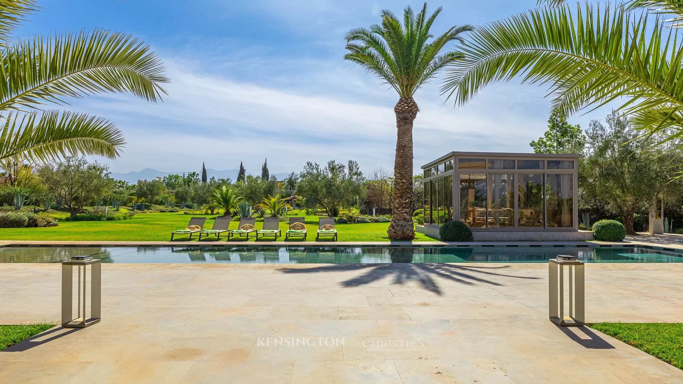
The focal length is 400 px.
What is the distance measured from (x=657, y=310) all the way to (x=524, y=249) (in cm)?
892

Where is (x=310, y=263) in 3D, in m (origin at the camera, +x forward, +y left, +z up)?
(10.24, 0.78, -1.82)

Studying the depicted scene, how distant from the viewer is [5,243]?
566 inches

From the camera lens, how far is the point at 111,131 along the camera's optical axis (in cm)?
609

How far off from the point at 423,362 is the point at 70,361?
3.33 metres

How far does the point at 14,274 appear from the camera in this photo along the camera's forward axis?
28.0 feet

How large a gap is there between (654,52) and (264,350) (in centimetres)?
444

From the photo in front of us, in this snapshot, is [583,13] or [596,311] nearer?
[583,13]

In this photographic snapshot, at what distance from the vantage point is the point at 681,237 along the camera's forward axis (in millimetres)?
18469

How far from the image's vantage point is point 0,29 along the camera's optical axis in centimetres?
420

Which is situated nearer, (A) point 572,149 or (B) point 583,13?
(B) point 583,13

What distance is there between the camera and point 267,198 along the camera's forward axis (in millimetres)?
34562

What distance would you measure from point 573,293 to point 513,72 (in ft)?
12.4

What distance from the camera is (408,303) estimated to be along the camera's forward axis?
605 centimetres

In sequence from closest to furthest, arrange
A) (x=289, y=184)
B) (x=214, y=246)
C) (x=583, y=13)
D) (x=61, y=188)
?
(x=583, y=13)
(x=214, y=246)
(x=61, y=188)
(x=289, y=184)

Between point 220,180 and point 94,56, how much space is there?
42.9 m

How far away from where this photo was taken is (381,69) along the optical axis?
1584cm

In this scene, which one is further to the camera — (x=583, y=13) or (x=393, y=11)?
(x=393, y=11)

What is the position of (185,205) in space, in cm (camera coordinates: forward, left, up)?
(5188, 2004, -172)

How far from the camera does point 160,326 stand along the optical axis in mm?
4859

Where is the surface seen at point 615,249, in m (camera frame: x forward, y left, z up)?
(14.52, -9.87, -2.08)

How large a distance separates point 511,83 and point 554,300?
286cm

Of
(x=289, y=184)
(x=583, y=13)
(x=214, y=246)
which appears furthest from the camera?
(x=289, y=184)
